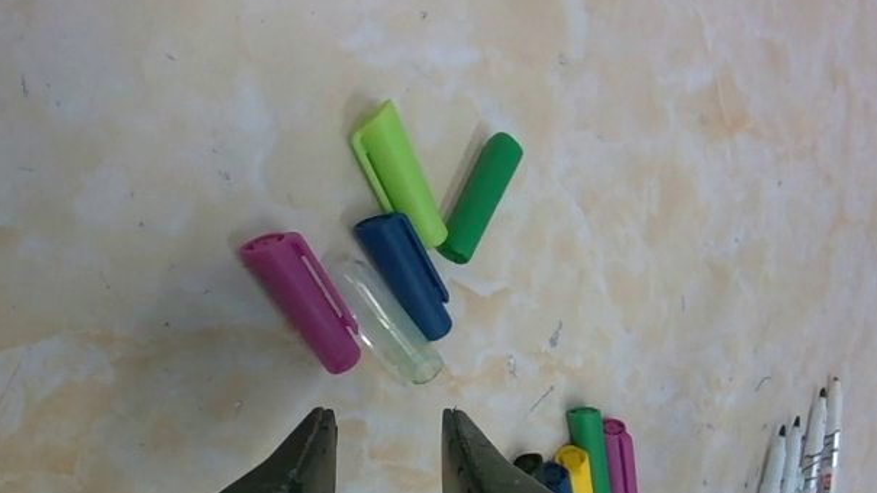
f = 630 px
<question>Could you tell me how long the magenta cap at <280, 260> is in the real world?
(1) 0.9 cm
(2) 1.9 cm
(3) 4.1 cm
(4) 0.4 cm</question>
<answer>3</answer>
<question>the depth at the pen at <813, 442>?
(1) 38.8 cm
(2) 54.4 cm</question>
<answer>1</answer>
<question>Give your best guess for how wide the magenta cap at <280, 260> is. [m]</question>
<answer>0.014 m</answer>
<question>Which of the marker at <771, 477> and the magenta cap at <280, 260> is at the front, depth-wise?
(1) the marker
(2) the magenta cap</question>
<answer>2</answer>
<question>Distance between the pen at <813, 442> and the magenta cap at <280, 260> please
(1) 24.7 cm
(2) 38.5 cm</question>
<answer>2</answer>
